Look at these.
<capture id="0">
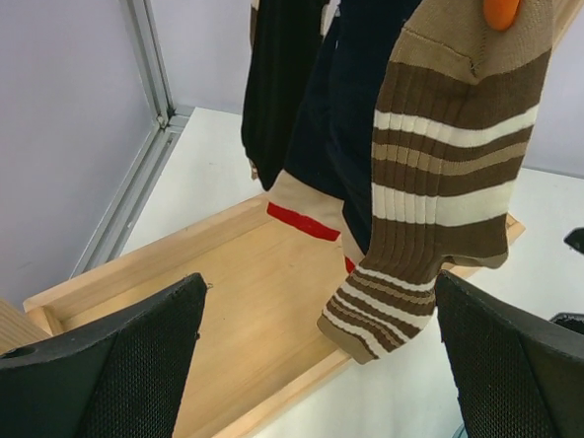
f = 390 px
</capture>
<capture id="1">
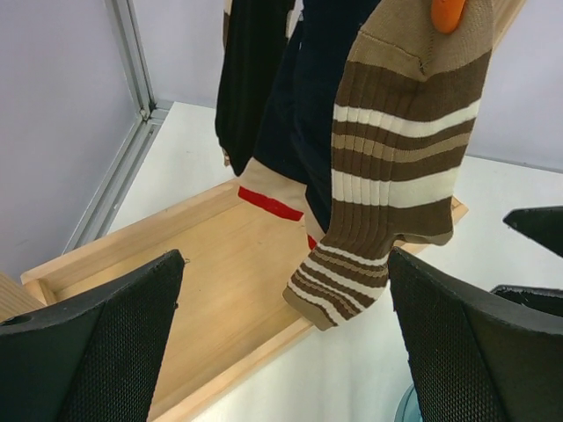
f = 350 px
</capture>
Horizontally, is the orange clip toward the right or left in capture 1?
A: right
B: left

A: right

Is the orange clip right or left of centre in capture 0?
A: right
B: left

A: right

